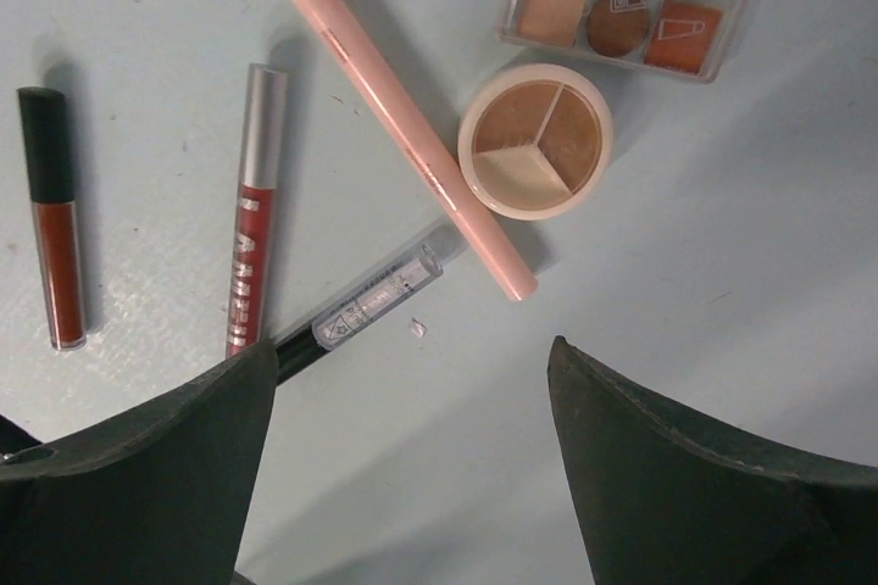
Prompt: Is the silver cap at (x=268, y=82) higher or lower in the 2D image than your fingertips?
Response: The silver cap at (x=268, y=82) is higher in the 2D image.

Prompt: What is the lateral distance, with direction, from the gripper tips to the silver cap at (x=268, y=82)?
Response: Best guess: 4.5 cm left.

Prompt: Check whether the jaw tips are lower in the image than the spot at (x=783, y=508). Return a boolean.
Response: False.

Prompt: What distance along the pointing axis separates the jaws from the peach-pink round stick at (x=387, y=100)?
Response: The peach-pink round stick at (x=387, y=100) is 7.4 cm ahead.

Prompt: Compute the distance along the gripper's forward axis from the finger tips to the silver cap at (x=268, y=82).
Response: Still 7.8 cm.

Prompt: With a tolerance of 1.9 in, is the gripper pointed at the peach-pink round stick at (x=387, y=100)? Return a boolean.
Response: True

